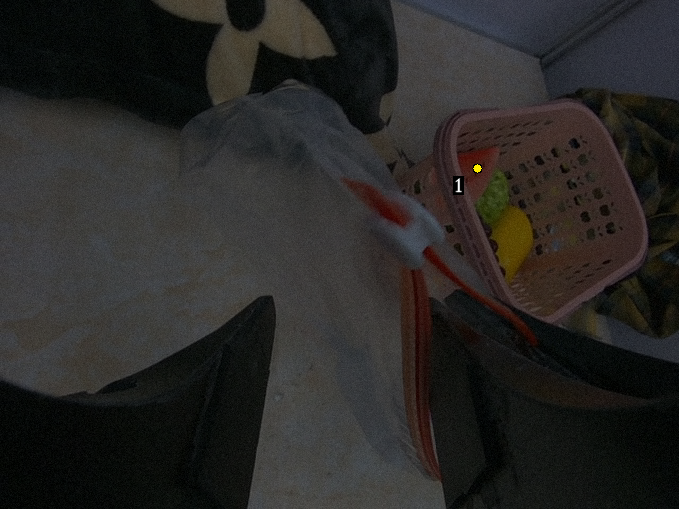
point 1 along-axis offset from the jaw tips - 288 millimeters
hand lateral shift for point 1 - Right by 143 millimeters
